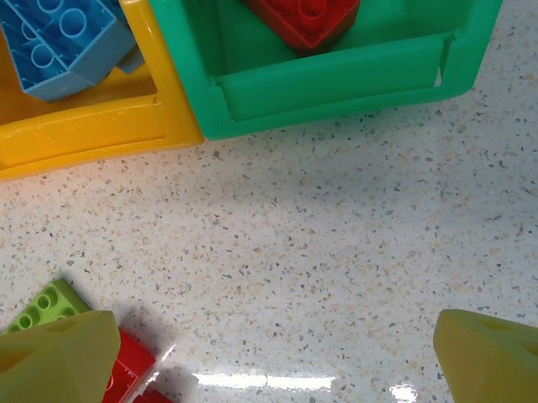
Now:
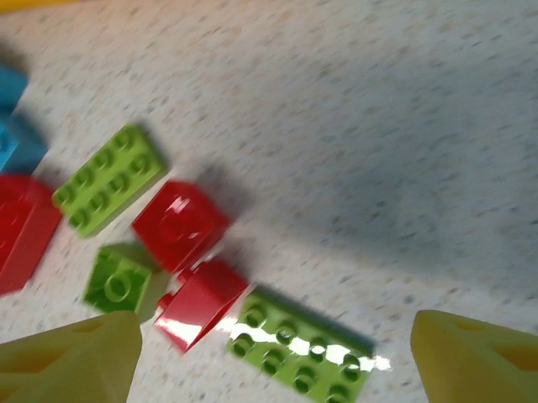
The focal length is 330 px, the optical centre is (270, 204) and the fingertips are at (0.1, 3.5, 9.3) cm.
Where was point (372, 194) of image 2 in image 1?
[269, 316]
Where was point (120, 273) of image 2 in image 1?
out of view
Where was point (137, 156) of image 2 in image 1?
[63, 311]
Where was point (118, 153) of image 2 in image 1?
[44, 310]
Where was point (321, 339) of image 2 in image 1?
out of view
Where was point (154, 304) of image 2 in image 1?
out of view
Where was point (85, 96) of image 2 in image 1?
[6, 255]
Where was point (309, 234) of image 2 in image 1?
[225, 356]
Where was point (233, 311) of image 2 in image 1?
out of view
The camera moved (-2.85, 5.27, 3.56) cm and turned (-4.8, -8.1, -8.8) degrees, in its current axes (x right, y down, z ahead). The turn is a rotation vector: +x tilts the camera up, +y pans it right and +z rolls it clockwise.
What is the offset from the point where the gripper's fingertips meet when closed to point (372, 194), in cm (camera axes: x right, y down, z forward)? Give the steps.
In image 1: (269, 316)
Lens distortion: small
Corrected for the turn = (269, 316) rotated by (4.8, 8.1, 8.8) degrees = (300, 289)
Disparity in y = 289 − 194 = 95 px
Pixels from centre = 289 − 204 = 85 px
Depth = (focal length × move down − pixels from centre × move ahead) / disparity = (330 × 5.27 − 85 × 3.56) / 95 = (1739.1 − 302.6) / 95 = 1436.5 / 95 = 15.1 cm
Right of the camera = (x − centre x) × depth / focal length = (372 − 270) × 15.1 / 330 = 4.7 cm
Down from the camera = (y − centre y) × depth / focal length = (194 − 204) × 15.1 / 330 = -0.5 cm
From the fingertips = (right, down, depth) − fingertips = (4.7, -0.5, 15.1) − (0.1, 3.5, 9.3) = (4.6, -4.0, 5.8) cm
Would closing now pinch that exact spot? no
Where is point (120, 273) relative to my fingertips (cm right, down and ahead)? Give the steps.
In image 1: out of view, so can't triangulate
Depth by eye ≈ 16.2 cm
Right of the camera = (x − centre x) × depth / focal length = (120 − 270) × 16.2 / 330 = -7.4 cm
Down from the camera = (y − centre y) × depth / focal length = (273 − 204) × 16.2 / 330 = 3.4 cm
From the fingertips = (right, down, depth) − fingertips = (-7.4, 3.4, 16.2) − (0.1, 3.5, 9.3) = (-7.5, -0.1, 6.9) cm
Would closing now pinch that exact spot? no
